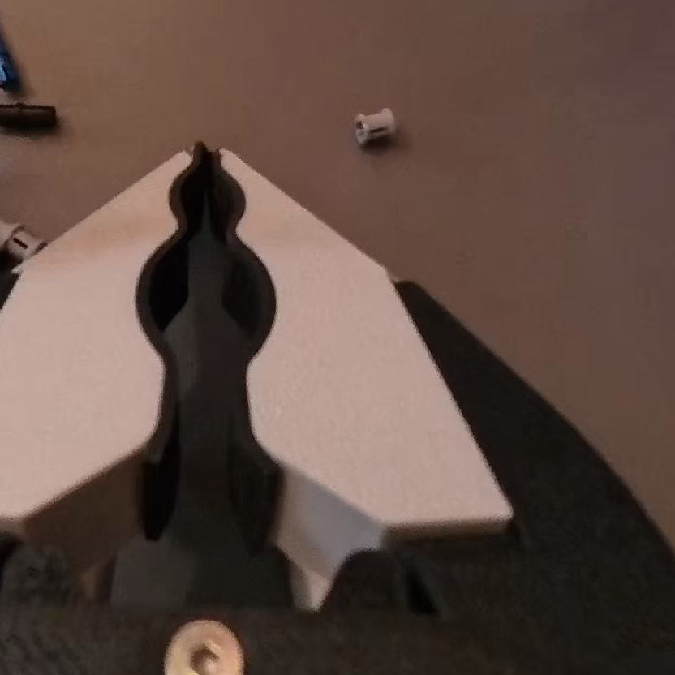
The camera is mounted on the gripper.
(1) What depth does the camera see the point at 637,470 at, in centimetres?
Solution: I'd say 16.7 cm.
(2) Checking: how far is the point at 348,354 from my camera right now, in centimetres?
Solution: The depth is 8.6 cm.
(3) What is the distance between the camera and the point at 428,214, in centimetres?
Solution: I'd estimate 16.0 cm.
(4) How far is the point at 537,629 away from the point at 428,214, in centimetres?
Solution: Just about 10.9 cm.
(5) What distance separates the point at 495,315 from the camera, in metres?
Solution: I'd estimate 0.162 m.
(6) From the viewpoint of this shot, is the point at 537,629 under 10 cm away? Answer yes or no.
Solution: Yes
